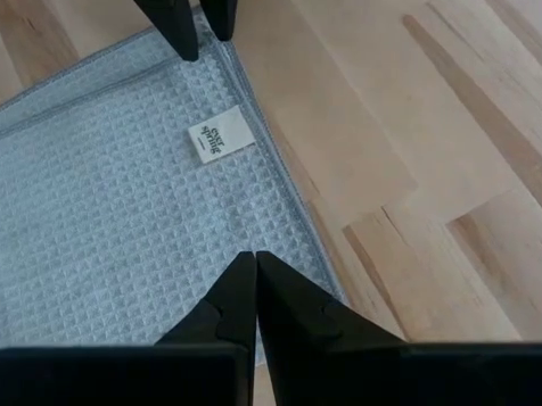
Width of the small white tag at [221, 134] greater than 0.01 meters? Reply YES or NO. -> YES
how far away is the small white tag at [221, 134] from the camera in this shot
(Unit: meters) Number only. -> 0.215
